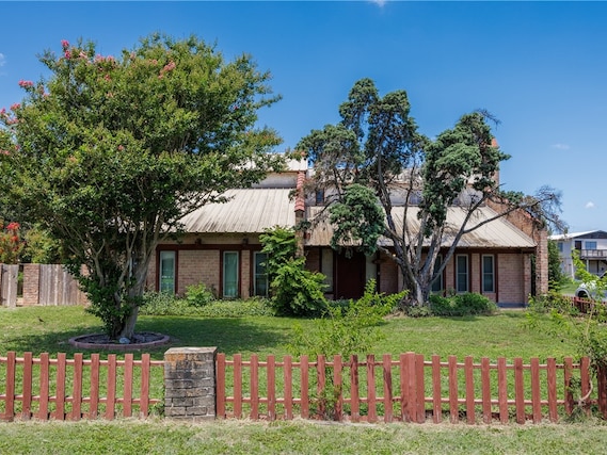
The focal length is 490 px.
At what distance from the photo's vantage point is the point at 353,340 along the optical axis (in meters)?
6.46

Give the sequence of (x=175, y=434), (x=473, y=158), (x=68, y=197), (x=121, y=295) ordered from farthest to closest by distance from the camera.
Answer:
(x=473, y=158) > (x=121, y=295) > (x=68, y=197) > (x=175, y=434)

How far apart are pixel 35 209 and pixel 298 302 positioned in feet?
29.2

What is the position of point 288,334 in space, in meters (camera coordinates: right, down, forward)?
(-0.40, 2.92, 13.49)

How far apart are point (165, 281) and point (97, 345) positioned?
9.35 m

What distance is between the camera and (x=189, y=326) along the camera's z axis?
15093 mm

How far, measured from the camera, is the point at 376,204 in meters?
16.7

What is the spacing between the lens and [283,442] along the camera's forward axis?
5.51 metres

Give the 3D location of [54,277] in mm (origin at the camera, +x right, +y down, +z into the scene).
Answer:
(-9852, 1989, 19839)

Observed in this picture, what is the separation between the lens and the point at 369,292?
684cm

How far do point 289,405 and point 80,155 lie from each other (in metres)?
6.68

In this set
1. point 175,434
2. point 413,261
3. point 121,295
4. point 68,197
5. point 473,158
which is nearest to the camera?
point 175,434

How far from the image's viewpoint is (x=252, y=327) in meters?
14.9

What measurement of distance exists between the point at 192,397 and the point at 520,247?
19047 millimetres

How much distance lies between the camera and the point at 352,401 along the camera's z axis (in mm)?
6231

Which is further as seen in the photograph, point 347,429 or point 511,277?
point 511,277

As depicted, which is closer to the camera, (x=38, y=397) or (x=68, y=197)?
(x=38, y=397)

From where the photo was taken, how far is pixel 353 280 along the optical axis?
876 inches

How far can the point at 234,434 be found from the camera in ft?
18.9

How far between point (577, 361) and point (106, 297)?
985cm

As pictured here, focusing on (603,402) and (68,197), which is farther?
(68,197)

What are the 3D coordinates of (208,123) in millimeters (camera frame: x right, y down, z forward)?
(-2246, -2478, 11753)

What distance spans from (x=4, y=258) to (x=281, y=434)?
21212mm
